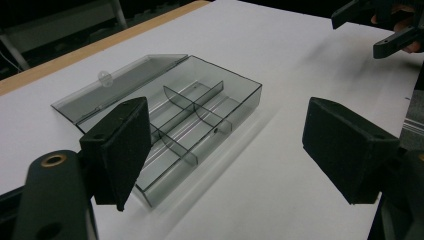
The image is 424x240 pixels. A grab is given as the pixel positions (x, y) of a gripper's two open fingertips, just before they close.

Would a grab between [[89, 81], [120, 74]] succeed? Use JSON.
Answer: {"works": true}

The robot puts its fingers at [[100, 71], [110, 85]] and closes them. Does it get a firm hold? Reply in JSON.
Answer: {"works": true}

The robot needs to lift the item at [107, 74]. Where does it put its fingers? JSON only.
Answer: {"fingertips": [[91, 76], [119, 79]]}

